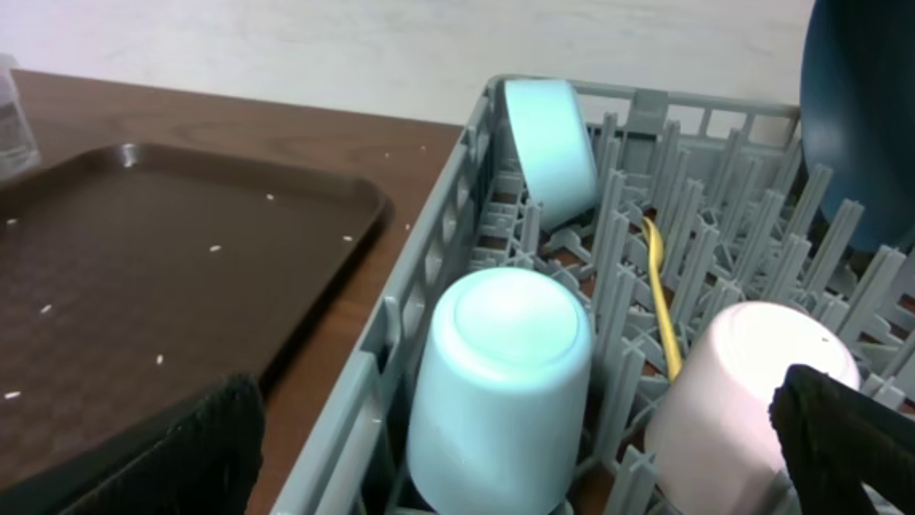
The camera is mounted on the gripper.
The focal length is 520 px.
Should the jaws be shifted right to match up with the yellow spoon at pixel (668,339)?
Yes.

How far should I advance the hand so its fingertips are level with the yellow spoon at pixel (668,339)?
Estimated 18 centimetres.

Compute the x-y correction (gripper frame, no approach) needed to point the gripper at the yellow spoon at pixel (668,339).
Shift 9 centimetres to the right and 12 centimetres down.

